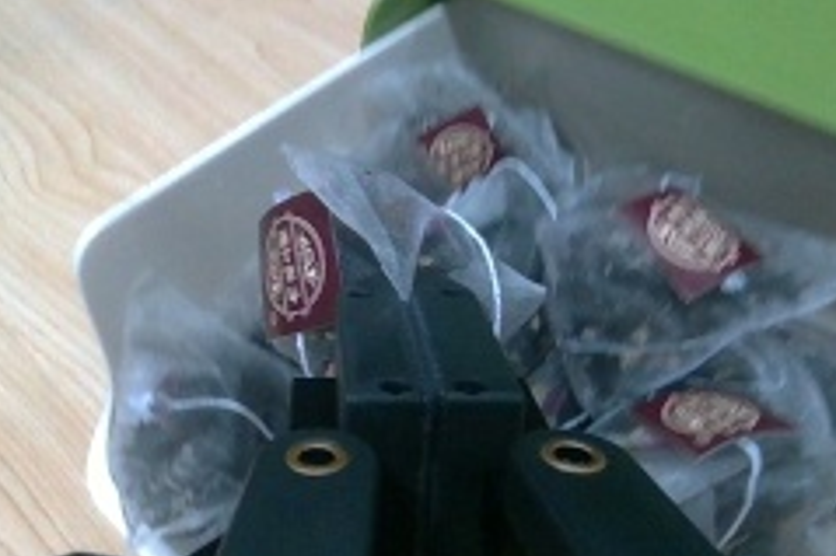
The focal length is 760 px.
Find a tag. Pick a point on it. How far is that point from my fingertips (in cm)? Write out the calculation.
Where the fingertips would meet: at (384, 348), depth ≈ 11.2 cm
Tag: at (704, 250), depth ≈ 12.7 cm
Forward = object depth − fingertip depth = 12.7 − 11.2 = 1.5 cm
Right of the fingertips ≈ 5.5 cm
Down from the fingertips ≈ -1.5 cm
Straight-line distance = √(forward² + right² + down²) = √(1.5² + 5.5² + (-1.5)²) = 5.9 cm
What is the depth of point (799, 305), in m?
0.130
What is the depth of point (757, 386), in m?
0.137
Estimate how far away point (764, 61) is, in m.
0.153
